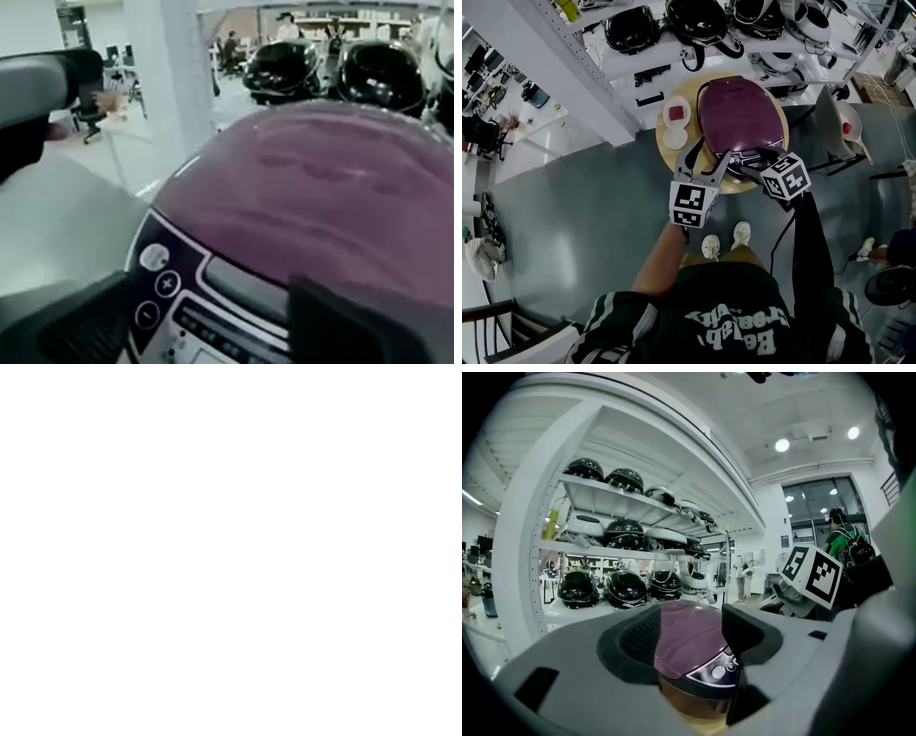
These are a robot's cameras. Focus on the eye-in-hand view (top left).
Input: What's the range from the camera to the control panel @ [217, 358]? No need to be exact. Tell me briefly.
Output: Roughly 10 centimetres.
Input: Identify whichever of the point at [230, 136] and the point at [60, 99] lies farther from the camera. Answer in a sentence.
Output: I think the point at [230, 136].
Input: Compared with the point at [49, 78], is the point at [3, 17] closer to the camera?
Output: no
